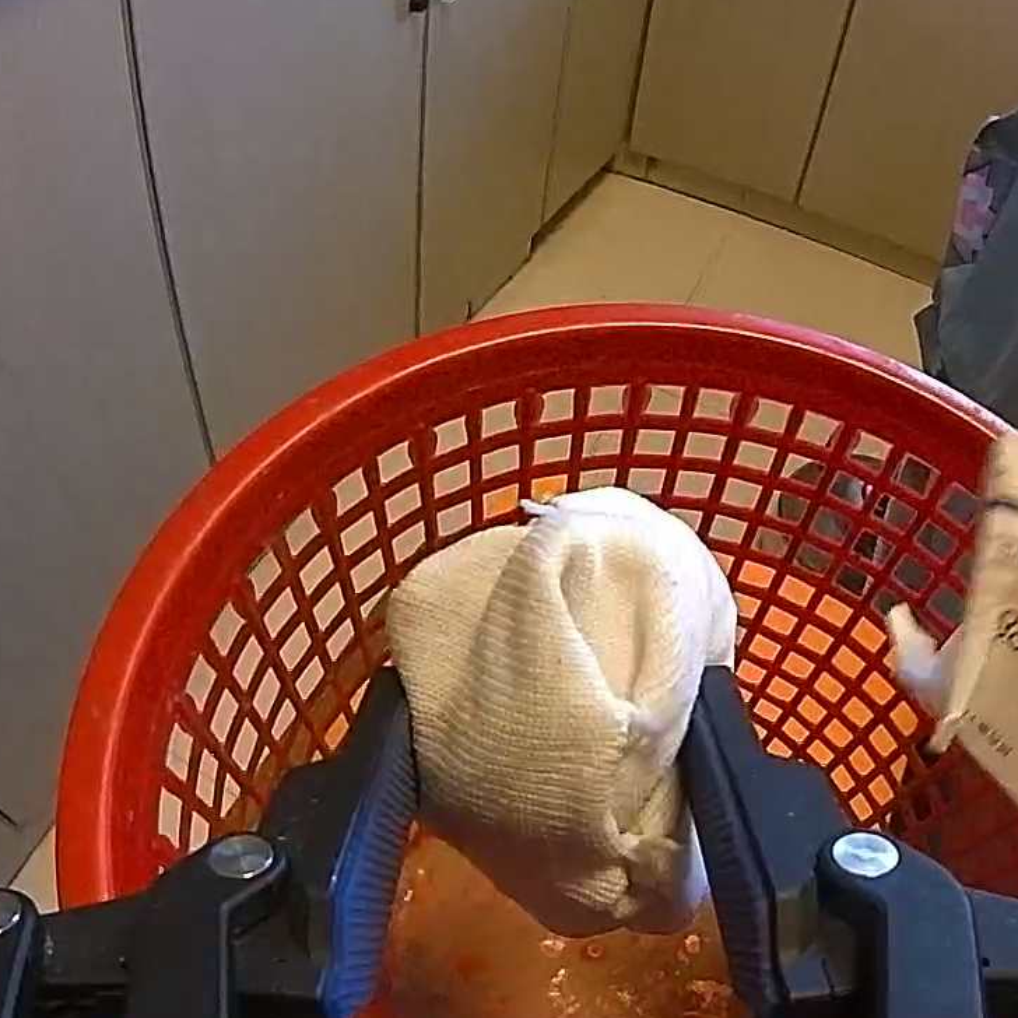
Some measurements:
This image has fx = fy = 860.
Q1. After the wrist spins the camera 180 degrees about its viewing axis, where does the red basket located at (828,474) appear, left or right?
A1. left

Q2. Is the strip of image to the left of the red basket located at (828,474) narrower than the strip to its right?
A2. no

